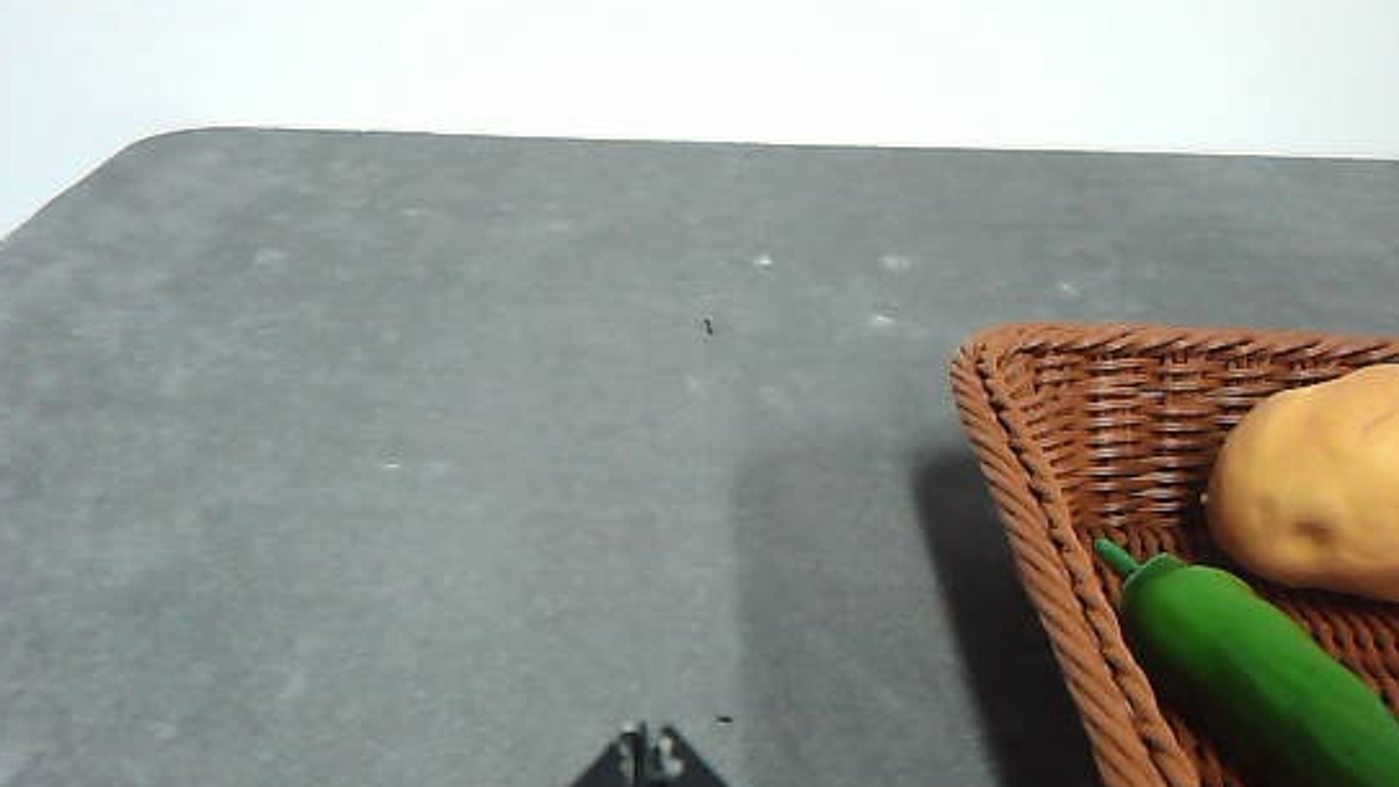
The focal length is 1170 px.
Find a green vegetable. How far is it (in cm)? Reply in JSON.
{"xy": [1291, 716], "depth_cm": 25.6}
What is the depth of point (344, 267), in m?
0.549
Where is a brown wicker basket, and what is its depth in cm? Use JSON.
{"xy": [1098, 424], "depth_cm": 36.3}
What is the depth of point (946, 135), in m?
0.732
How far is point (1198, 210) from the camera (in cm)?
64.7
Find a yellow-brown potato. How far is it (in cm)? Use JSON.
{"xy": [1333, 483], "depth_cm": 30.3}
